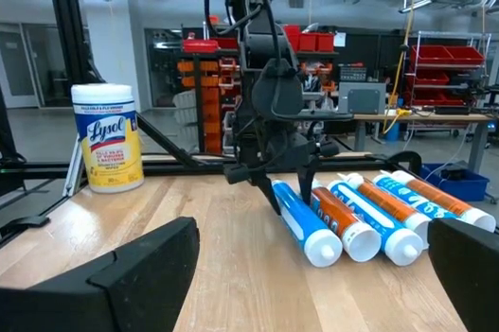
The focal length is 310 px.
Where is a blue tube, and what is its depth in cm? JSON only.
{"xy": [316, 239], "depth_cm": 39.0}
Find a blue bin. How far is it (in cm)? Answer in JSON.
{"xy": [468, 189], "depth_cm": 256.8}
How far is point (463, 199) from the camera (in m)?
2.592
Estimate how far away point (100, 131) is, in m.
0.576
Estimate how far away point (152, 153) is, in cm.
84.4
